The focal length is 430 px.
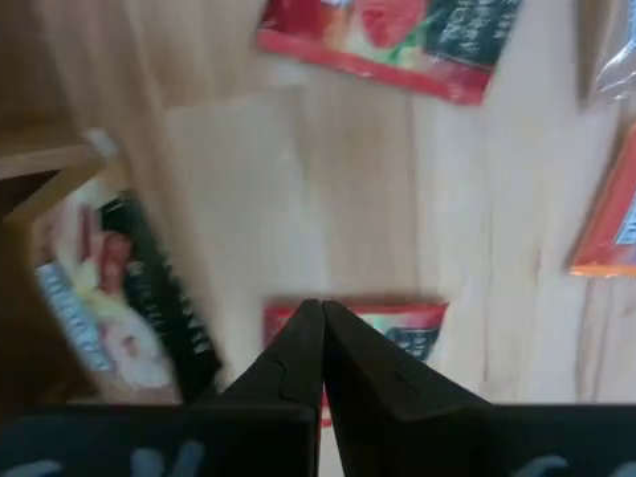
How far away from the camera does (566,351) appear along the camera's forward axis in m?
0.209

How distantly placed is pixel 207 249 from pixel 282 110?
54 mm

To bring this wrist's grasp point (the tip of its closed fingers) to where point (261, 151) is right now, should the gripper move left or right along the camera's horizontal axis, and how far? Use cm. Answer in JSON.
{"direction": "left", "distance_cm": 1.9}

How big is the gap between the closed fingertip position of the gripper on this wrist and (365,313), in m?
0.066

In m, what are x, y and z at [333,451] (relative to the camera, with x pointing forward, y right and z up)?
(0.201, 0.007, -0.099)

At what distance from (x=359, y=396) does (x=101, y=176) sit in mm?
64

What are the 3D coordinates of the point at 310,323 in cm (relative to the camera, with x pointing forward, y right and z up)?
(9.1, -0.2, -1.8)

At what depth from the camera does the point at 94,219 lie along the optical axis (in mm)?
86

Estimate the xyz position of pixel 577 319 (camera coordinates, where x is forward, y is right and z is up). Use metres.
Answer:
(0.202, 0.115, -0.036)

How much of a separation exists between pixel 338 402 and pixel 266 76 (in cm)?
9.5

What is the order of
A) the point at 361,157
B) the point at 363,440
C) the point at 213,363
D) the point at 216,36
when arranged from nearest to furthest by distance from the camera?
1. the point at 363,440
2. the point at 213,363
3. the point at 216,36
4. the point at 361,157

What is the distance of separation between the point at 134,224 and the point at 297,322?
0.039 metres

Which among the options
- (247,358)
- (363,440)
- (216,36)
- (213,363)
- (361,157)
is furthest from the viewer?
(247,358)

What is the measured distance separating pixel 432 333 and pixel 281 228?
8.1 cm

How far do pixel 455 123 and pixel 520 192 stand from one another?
1.58 inches

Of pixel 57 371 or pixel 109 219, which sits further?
pixel 57 371

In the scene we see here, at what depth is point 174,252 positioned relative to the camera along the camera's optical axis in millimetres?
146

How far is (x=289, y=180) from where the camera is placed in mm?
145

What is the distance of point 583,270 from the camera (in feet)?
0.620

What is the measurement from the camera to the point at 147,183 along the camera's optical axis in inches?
5.31

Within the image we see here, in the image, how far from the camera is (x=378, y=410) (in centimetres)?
6.4

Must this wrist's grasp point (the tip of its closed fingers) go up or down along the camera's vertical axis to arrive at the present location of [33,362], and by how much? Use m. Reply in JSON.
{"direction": "down", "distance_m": 0.024}

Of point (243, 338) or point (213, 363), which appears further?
point (243, 338)

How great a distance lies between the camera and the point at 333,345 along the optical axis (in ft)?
0.284

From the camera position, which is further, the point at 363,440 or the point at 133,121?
the point at 133,121

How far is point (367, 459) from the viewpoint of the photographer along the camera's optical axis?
0.070 m

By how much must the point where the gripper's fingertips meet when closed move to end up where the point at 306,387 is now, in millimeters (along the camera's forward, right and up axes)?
(-46, -3, -3)
